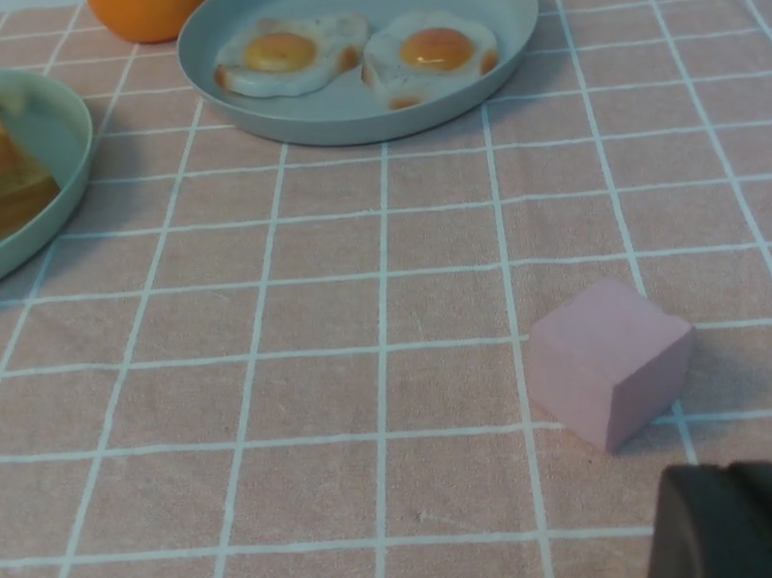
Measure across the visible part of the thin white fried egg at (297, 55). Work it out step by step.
True span ≈ 7.9 cm
Edges: (216, 61), (361, 52)
Apparent span = √((361 − 216)² + (61 − 52)²) = 145 px
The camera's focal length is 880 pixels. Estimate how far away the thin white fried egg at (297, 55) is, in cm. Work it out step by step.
Depth = focal length × true span / apparent span = 880 × 7.9 / 145 = 47.9 cm
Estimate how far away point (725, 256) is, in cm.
33.6
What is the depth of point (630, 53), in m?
0.449
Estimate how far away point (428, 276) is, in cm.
34.7
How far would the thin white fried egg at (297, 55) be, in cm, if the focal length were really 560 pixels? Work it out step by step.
Depth = focal length × true span / apparent span = 560 × 7.9 / 145 = 30.5 cm
